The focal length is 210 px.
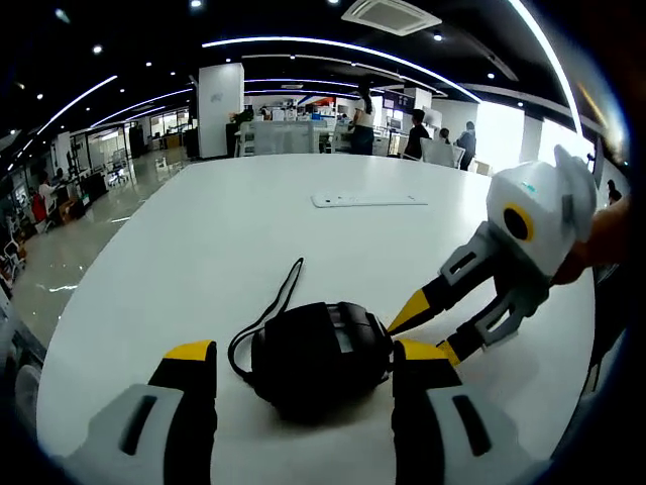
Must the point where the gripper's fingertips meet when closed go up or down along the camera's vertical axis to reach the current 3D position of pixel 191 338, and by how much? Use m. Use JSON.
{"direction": "down", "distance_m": 0.031}

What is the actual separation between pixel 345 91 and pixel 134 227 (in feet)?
23.274

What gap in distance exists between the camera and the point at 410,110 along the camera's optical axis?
2878 mm

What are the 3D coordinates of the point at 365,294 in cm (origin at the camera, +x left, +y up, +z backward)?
(-5.9, -5.5, -23.0)

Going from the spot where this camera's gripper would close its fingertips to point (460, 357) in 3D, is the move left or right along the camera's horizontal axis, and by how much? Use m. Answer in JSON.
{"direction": "right", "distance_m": 0.101}

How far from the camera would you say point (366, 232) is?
34.1cm

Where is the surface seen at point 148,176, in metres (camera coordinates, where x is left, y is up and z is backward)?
(3.535, 1.496, -3.426)

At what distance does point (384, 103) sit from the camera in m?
2.860

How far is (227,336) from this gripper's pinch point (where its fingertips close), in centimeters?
10.5

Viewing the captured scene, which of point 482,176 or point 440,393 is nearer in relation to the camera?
point 440,393

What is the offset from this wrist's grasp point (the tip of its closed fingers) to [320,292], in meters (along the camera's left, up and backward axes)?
(-0.005, 0.007, -0.115)

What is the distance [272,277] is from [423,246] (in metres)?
0.242

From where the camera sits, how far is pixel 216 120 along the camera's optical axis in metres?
4.072

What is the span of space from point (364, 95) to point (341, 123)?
22.83 inches

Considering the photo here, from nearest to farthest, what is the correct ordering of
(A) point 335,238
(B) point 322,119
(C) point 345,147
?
(A) point 335,238, (C) point 345,147, (B) point 322,119

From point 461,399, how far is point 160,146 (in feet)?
23.137

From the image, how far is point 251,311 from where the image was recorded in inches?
7.99

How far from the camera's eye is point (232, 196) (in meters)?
0.453

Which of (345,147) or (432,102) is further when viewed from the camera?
(432,102)

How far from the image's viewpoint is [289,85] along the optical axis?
5.135 m

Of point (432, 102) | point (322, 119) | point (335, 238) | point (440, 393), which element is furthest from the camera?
point (432, 102)

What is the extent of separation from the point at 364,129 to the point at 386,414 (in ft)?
10.113

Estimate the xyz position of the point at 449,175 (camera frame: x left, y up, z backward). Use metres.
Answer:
(-0.687, 0.352, -0.868)

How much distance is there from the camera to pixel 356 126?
8.519ft

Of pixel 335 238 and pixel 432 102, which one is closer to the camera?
pixel 335 238

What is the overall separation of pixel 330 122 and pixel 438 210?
4.319 meters

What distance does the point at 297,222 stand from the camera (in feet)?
1.178
